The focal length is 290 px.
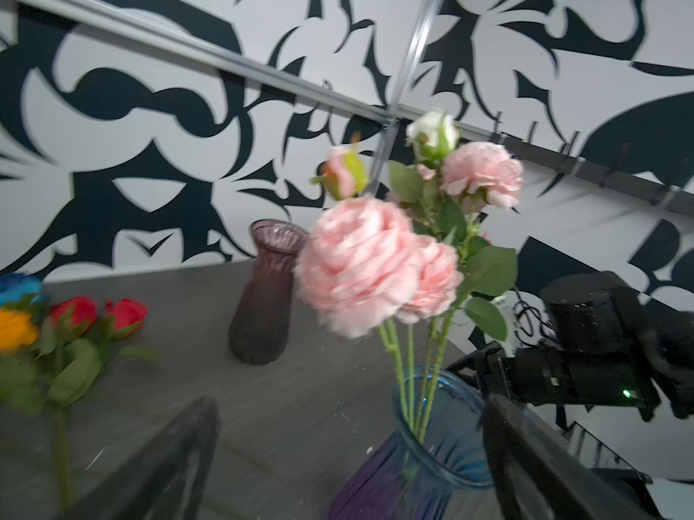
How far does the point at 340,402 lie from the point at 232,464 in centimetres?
18.5

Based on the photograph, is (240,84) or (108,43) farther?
(240,84)

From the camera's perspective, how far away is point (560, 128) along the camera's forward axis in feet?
1.968

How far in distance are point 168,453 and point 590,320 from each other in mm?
336

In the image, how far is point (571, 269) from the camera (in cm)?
61.5

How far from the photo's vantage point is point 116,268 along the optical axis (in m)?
0.584

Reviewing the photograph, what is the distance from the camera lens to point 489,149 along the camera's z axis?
0.251m

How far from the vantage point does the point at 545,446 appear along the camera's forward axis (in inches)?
2.87

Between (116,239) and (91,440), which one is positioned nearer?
(91,440)

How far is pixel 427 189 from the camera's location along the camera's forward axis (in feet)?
0.933

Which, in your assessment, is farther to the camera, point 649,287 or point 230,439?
point 649,287

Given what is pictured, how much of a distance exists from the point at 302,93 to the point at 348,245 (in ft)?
2.048

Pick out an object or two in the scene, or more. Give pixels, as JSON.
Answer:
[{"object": "blue-and-purple glass vase", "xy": [429, 455]}]

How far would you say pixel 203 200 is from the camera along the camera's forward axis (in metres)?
0.648

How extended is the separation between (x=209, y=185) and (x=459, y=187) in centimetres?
56.5

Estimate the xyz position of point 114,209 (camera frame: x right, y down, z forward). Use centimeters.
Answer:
(-44.1, -9.0, 54.3)

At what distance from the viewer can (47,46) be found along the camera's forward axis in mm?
394

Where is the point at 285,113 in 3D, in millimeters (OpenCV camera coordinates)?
(-146, -327, 679)
